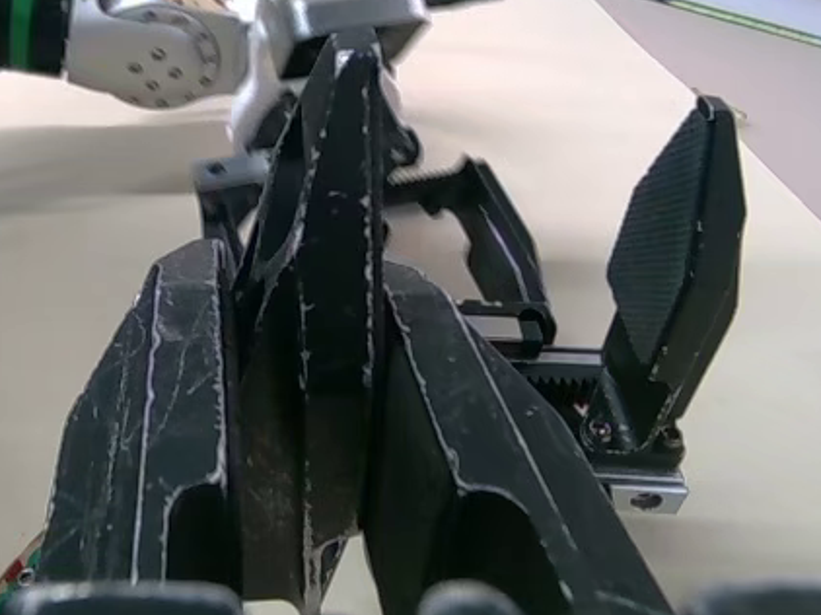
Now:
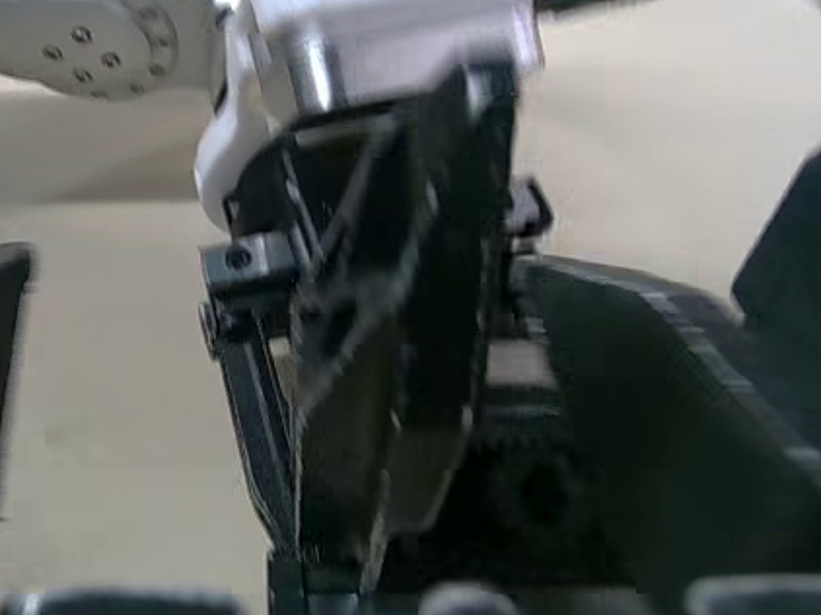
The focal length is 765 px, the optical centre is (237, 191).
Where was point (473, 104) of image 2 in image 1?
moved
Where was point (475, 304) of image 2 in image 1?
moved
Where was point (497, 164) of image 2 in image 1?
moved
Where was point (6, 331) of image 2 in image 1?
on the gripper
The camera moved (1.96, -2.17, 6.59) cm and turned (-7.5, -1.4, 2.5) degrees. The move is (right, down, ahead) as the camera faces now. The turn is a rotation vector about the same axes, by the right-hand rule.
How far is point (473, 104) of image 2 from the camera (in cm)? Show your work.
In image 1: it moved, so can't triangulate
Depth by eye ≈ 6.3 cm
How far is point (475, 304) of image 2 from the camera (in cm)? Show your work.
In image 1: it moved, so can't triangulate
Depth by eye ≈ 7.2 cm
